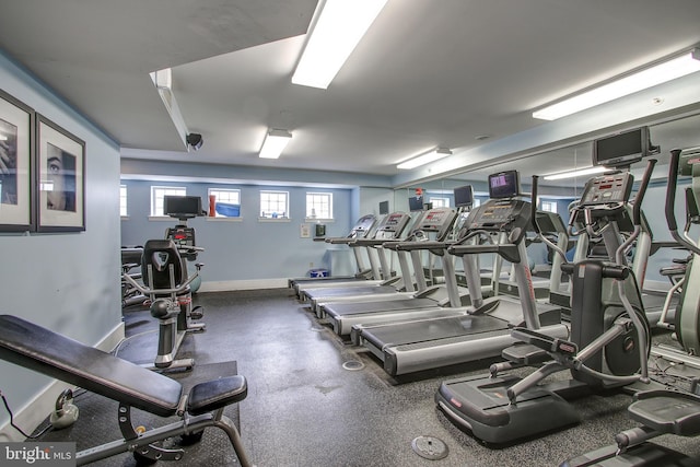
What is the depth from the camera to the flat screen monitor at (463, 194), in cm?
410.2
